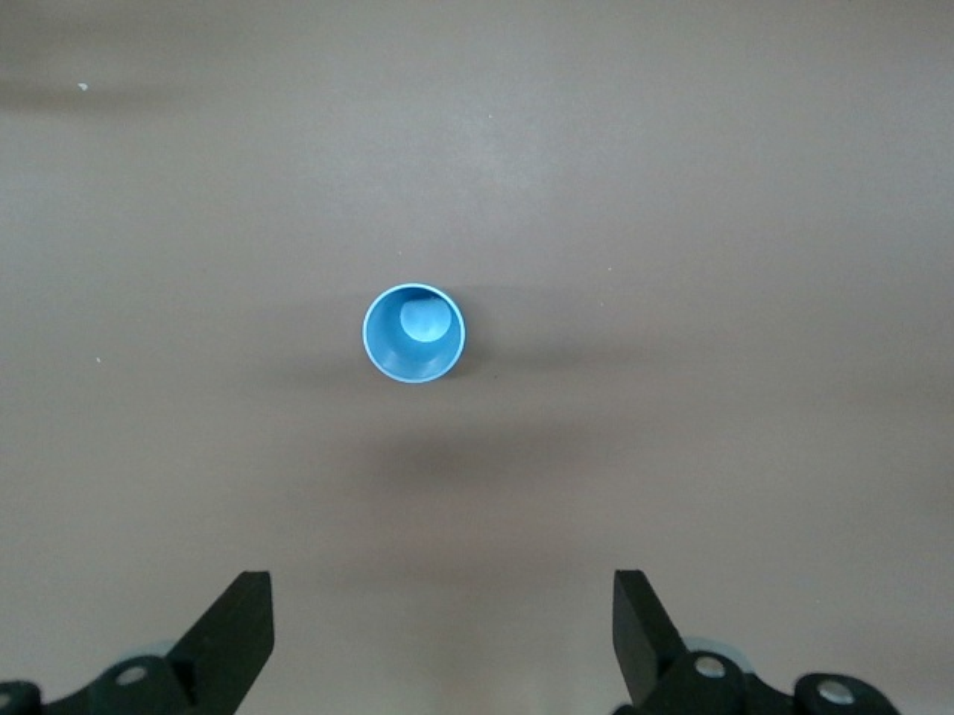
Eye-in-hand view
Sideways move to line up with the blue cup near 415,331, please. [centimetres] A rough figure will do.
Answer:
left 5 cm
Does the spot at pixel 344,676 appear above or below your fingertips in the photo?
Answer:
below
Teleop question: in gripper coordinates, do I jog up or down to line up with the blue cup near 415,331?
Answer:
up
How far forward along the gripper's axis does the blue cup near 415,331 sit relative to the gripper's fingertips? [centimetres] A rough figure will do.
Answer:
39 cm
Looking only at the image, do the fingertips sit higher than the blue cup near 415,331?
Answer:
no
